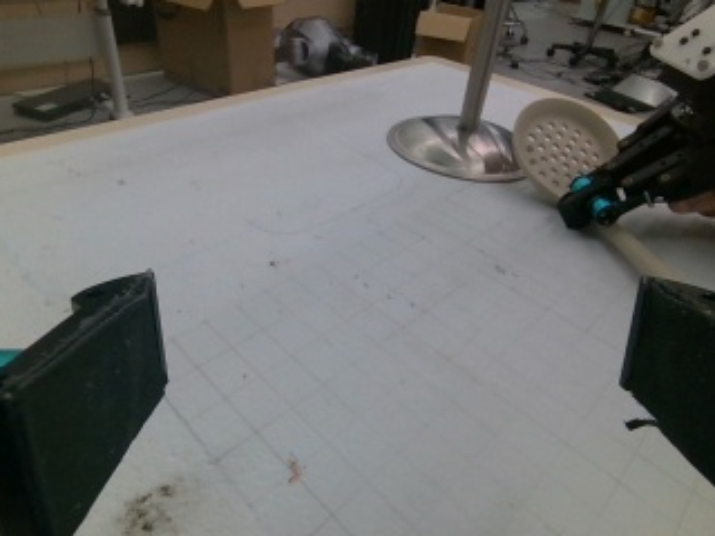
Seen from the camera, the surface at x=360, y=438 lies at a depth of 8.3 inches.
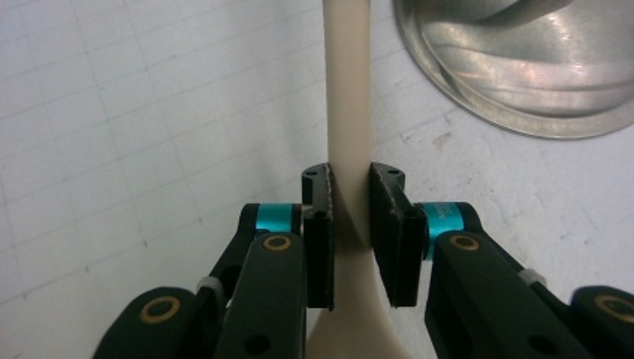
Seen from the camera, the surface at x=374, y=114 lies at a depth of 5.9 inches.
